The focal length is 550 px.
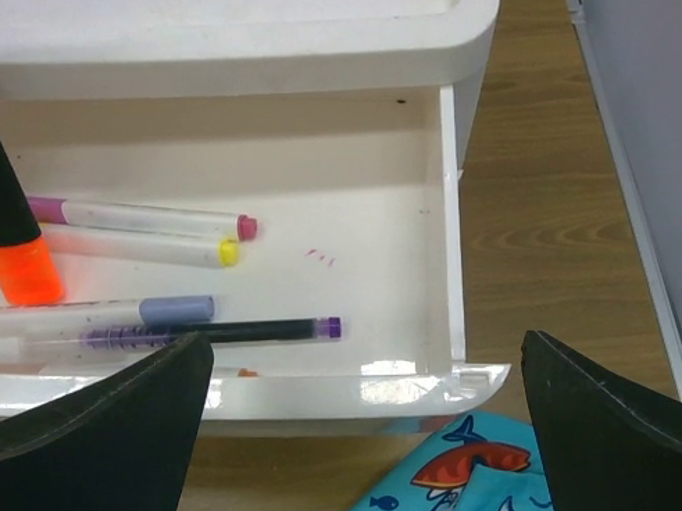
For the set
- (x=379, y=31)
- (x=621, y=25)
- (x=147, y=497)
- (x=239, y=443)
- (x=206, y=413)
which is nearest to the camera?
(x=147, y=497)

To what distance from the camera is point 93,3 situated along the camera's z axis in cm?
23.2

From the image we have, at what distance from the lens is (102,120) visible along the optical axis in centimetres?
30.1

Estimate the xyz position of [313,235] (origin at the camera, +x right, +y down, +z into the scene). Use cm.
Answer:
(-1.3, -1.0, 26.9)

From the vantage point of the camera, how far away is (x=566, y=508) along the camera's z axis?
0.355 ft

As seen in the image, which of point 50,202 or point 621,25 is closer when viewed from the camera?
point 50,202

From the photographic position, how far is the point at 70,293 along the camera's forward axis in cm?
26.2

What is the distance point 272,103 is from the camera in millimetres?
299

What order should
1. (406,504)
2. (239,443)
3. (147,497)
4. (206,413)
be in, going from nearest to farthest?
(147,497) < (206,413) < (406,504) < (239,443)

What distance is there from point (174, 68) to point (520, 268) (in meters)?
0.312

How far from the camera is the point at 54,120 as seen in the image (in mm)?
303

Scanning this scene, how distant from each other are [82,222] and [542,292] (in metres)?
0.323

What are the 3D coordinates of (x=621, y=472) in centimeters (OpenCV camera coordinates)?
(4.5, 3.5, 8.2)

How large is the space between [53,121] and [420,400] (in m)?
0.249

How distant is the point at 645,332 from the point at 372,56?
326 mm

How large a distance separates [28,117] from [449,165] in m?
0.233

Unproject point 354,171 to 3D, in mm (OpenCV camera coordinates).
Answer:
(8, -43, 282)

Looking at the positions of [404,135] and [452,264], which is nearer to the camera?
[452,264]

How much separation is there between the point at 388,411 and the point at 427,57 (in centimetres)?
13.0

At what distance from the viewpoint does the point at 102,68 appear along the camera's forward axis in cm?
21.0

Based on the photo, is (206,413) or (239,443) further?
(239,443)

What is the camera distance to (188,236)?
0.264 meters

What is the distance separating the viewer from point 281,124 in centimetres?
29.5
